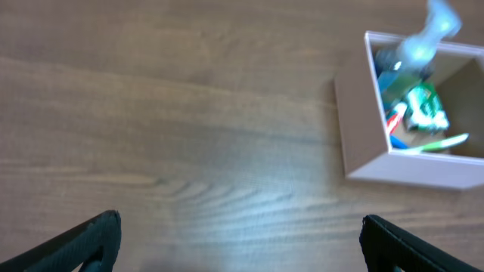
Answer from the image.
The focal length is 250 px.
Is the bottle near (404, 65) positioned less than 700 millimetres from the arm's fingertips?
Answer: yes
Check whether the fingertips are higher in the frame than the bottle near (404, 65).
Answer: no
